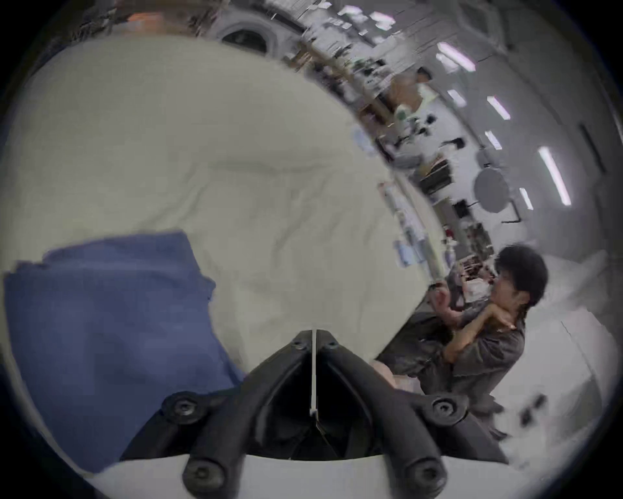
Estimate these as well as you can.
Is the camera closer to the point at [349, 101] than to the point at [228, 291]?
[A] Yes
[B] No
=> [B]
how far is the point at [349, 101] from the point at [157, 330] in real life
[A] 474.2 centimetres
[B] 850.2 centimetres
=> [A]
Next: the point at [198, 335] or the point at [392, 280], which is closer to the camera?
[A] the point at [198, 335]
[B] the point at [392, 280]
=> [A]
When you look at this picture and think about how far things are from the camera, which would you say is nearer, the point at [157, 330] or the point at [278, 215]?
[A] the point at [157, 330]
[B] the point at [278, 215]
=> [A]
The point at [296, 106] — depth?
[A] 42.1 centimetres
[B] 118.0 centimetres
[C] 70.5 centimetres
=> [A]
